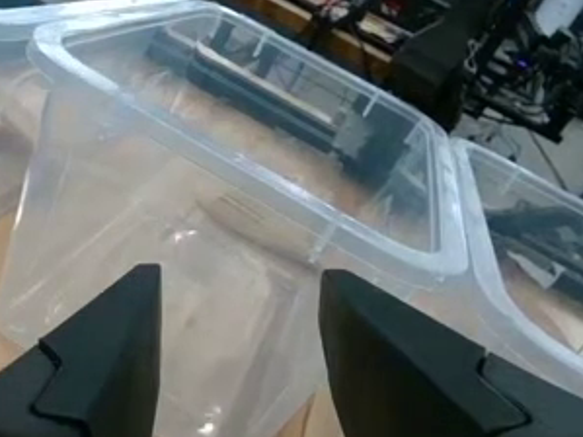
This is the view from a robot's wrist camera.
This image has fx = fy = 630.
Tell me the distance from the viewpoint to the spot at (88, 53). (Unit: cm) 26.4 cm
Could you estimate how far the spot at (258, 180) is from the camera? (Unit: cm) 20.0 cm
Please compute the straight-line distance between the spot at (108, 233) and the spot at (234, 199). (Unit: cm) 6.1 cm
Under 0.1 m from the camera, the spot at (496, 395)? yes
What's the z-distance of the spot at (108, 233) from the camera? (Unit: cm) 24.1 cm
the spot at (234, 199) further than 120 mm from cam yes
